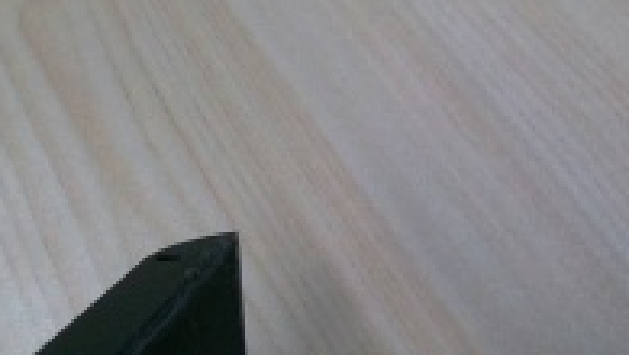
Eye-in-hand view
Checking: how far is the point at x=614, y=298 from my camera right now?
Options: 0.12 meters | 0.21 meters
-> 0.12 meters
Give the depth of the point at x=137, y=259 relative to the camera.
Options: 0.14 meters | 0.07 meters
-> 0.14 meters
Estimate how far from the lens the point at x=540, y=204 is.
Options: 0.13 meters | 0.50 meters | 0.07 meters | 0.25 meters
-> 0.13 meters
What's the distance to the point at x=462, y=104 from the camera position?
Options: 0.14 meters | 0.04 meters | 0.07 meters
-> 0.14 meters
